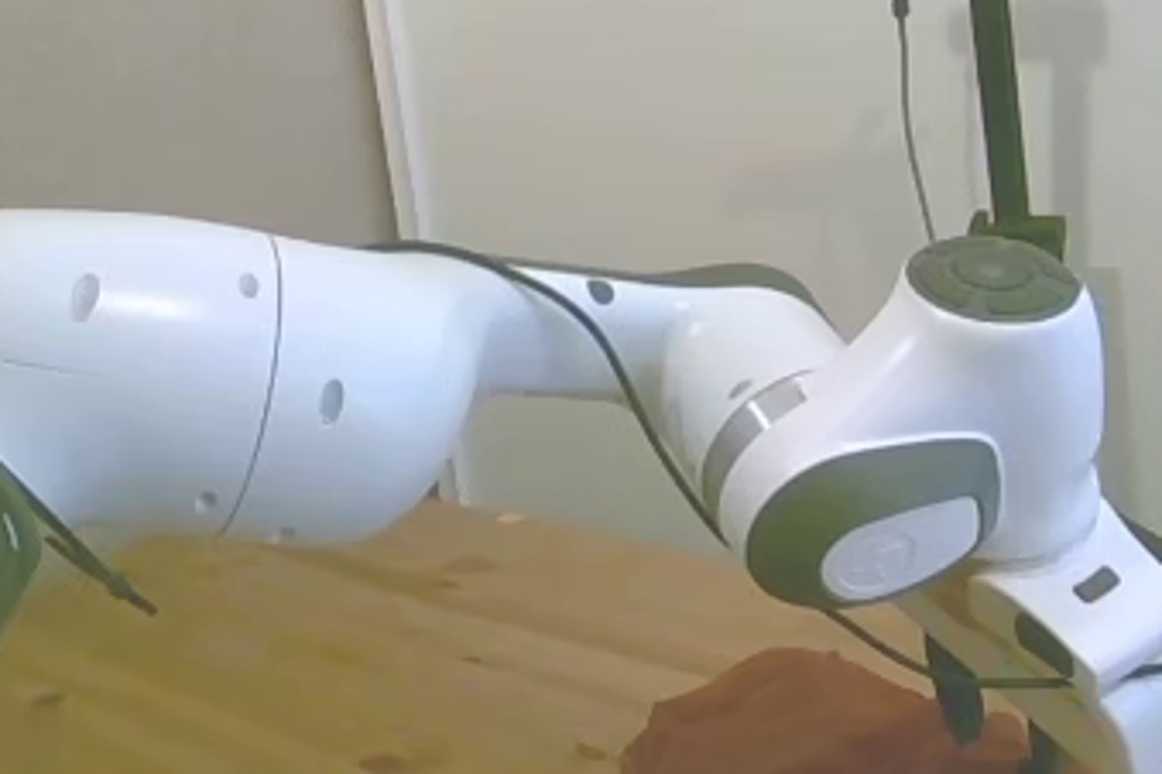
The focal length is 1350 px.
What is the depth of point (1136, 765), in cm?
59.1
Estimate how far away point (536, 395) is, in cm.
60.3
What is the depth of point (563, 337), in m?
0.588
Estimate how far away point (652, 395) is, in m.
0.621
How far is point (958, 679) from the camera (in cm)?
73.2
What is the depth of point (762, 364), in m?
0.579
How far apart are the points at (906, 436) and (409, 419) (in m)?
0.212
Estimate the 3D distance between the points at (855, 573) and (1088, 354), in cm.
12.8
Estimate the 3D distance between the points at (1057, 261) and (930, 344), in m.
0.067
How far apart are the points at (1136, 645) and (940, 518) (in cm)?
11.7
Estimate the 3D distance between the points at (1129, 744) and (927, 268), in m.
0.231
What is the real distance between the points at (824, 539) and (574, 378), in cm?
13.5
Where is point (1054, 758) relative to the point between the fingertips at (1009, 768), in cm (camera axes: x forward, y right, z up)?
-7.5, -0.6, 3.0
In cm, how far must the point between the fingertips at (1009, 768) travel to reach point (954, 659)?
8.2
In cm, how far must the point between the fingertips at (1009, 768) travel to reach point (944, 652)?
8.6
